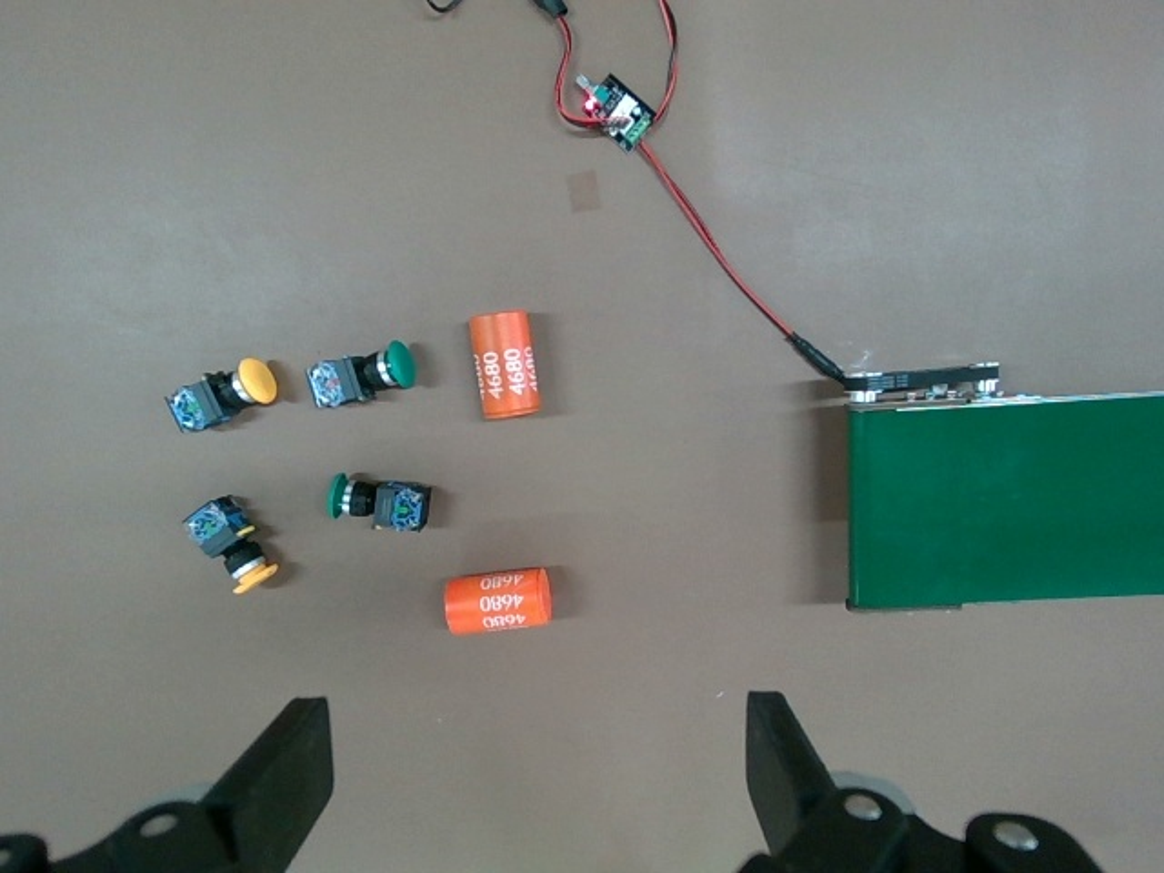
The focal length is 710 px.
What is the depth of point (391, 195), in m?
0.561
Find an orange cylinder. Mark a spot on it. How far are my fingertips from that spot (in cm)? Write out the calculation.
Where the fingertips would meet: at (543, 710), depth ≈ 16.4 cm
Orange cylinder: at (502, 344), depth ≈ 54.0 cm
Ahead = object depth − fingertip depth = 54.0 − 16.4 = 37.6 cm
Right of the fingertips ≈ -5.4 cm
Down from the fingertips ≈ -13.9 cm
Distance = √(ahead² + right² + down²) = √(37.6² + (-5.4)² + (-13.9)²) = 40.4 cm
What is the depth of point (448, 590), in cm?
57.7
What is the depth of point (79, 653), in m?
0.634
